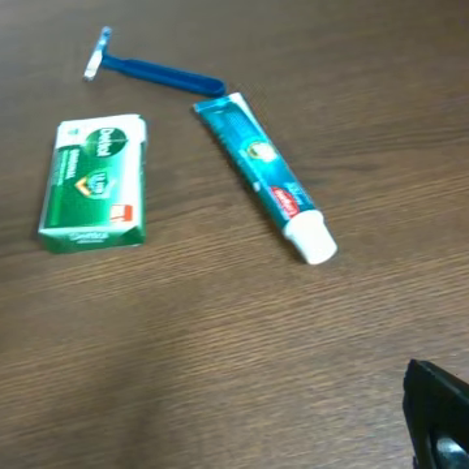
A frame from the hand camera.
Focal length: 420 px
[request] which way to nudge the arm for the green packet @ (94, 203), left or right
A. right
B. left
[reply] B
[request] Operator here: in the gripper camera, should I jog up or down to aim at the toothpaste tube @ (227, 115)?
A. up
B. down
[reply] A
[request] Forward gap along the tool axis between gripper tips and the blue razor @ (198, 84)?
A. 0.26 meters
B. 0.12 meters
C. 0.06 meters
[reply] A
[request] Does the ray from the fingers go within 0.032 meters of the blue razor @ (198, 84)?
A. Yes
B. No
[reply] B
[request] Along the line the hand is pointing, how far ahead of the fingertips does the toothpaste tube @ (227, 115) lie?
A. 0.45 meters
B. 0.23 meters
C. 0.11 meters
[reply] B
